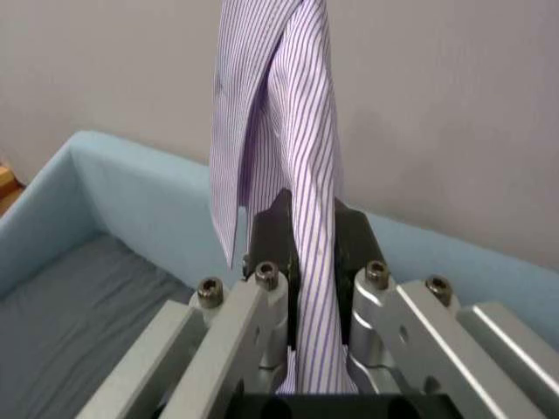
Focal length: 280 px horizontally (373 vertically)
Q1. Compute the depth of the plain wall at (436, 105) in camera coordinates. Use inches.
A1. Roughly 20.3 inches.

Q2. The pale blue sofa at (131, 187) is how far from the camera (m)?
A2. Roughly 1.097 meters.

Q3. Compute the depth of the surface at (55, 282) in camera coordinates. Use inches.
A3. Roughly 46.9 inches.

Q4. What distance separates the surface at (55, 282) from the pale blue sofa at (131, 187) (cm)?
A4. Roughly 48.8 centimeters.

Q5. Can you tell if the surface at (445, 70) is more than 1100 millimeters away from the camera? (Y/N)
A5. N.

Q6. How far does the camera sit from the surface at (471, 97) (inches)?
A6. Roughly 19.0 inches.

